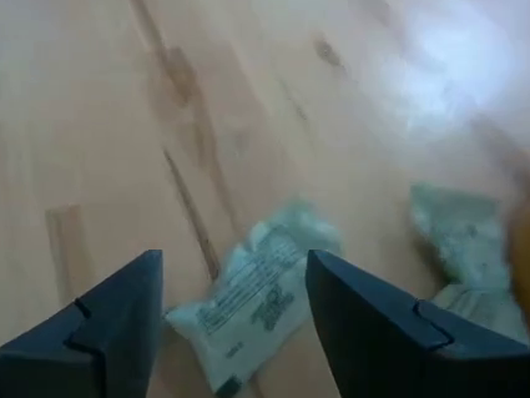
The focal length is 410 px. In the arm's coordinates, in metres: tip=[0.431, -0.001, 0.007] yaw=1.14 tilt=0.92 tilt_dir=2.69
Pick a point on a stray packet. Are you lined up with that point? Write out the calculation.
Stray packet: at (237, 325)
Where the gripper would land if it went straight down: (242, 281)
Error right in the image: about -0.002 m
Error up in the image: about -0.012 m
Image right, in the arm's axes = (cos(yaw), sin(yaw)) = (cos(1.14), sin(1.14)) = (0.418, 0.909)
Image up, in the arm's axes = (-sin(yaw), cos(yaw)) = (-0.909, 0.418)
Move = error right * image right + error up * image up = -0.002 * (0.418, 0.909) + (-0.012) * (-0.909, 0.418) = (0.010, -0.007) m
Target = tip + move = (0.431, -0.001) + (0.010, -0.007) = (0.441, -0.008) m
Distance to move = sqrt(0.010^2 + (-0.007)^2) = 0.012 m
Lined up (within 0.02 m)? 0.012 < 0.02, so yes
